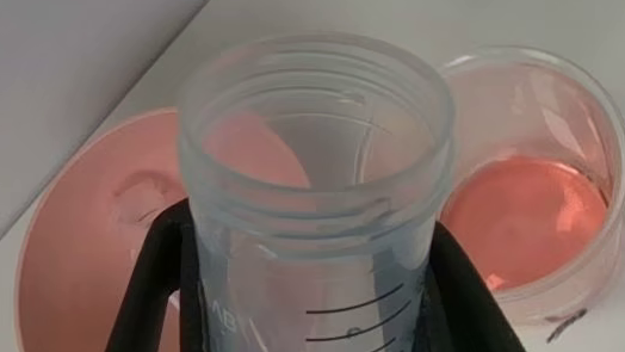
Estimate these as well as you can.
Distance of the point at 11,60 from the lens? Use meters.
0.37 meters
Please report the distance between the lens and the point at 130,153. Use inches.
14 inches
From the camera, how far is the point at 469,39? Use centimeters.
38 centimeters
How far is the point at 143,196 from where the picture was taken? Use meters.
0.36 meters
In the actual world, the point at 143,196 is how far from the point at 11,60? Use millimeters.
93 millimeters
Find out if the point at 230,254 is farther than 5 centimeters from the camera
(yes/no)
Yes
